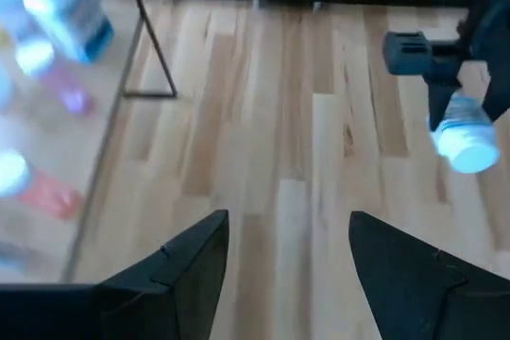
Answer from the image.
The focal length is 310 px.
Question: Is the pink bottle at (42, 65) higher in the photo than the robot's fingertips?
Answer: Yep.

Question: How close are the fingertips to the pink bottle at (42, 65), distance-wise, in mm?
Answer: About 227 mm.

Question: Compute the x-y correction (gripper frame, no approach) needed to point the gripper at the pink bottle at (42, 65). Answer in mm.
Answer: You'd move 174 mm left and 53 mm up.

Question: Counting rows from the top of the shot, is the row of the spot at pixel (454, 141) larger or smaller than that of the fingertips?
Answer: The row number is smaller for the spot at pixel (454, 141).

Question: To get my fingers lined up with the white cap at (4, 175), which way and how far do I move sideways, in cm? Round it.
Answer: Probably 17 cm left.

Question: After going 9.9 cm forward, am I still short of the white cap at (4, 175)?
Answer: Nope

